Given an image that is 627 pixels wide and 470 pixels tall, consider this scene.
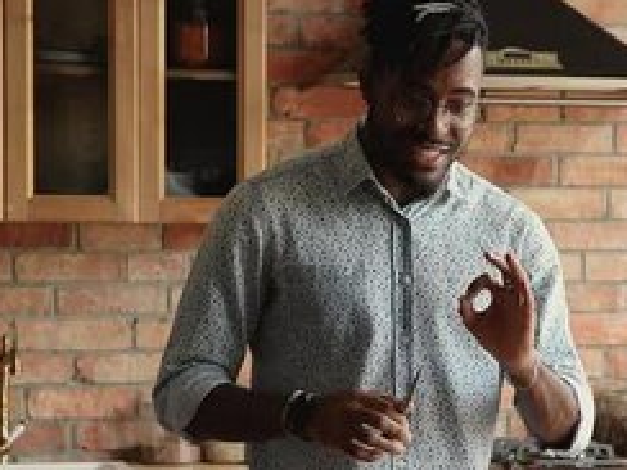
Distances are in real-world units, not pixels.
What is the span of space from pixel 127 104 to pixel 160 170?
159 millimetres

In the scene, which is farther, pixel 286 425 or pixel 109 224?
pixel 109 224

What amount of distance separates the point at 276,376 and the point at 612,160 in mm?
2178

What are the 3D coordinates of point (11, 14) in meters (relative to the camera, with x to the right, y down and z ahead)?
(-0.64, -0.47, 4.48)

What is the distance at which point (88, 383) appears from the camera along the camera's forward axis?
4816 mm

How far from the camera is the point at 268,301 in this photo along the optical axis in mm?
3077

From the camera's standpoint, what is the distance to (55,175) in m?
4.52

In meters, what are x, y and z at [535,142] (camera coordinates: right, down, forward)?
(0.54, -0.22, 5.01)

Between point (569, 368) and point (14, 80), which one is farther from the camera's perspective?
point (14, 80)

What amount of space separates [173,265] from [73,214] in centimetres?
42

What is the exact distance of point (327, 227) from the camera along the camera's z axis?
3.05 meters

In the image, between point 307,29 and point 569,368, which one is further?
point 307,29

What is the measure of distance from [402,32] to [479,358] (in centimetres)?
49

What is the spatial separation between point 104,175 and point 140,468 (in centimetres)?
65

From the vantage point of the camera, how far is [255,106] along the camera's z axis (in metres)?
4.53

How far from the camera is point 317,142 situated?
4919 mm

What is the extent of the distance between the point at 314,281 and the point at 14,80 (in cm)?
162

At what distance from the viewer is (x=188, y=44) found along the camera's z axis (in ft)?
15.0

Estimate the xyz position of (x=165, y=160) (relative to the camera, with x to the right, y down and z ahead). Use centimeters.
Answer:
(-32, -16, 455)

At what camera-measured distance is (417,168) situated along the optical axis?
2.98 m

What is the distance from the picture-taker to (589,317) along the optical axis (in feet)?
16.6
